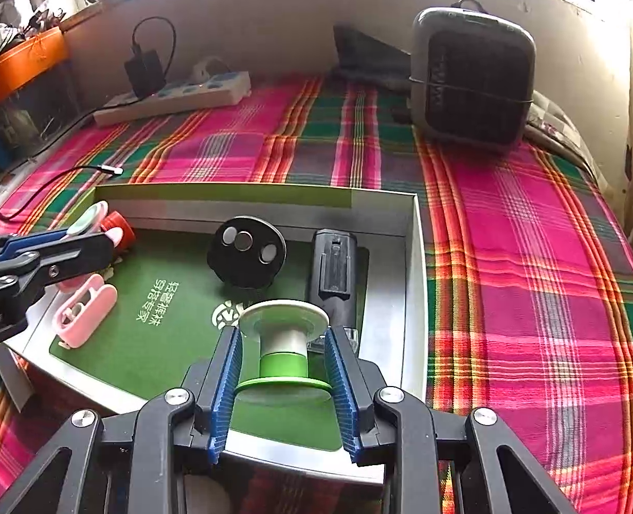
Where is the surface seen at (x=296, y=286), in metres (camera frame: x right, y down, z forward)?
(-0.011, 0.016, 0.178)

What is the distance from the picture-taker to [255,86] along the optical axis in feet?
1.332

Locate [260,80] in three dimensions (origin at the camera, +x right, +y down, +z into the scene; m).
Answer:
(-0.078, -0.267, 0.421)

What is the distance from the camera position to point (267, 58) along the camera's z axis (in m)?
0.410

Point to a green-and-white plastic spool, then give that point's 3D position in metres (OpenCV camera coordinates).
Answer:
(285,349), at (-0.010, 0.031, 0.104)

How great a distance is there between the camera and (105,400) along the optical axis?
0.424ft

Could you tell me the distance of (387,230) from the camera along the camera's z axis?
192 mm

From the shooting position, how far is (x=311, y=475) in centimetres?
8.9

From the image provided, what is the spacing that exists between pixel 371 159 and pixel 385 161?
13 mm

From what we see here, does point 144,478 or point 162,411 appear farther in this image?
point 162,411

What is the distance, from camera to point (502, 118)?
231 millimetres

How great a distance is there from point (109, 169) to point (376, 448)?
34.1 centimetres

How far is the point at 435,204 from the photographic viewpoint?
0.222 m

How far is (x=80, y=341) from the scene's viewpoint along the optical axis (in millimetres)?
147

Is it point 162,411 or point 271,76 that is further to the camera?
point 271,76

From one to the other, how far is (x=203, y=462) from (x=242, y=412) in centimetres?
7.3

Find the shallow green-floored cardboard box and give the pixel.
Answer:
(416, 272)

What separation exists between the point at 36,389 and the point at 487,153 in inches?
16.71

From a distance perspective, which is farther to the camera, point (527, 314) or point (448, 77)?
point (448, 77)
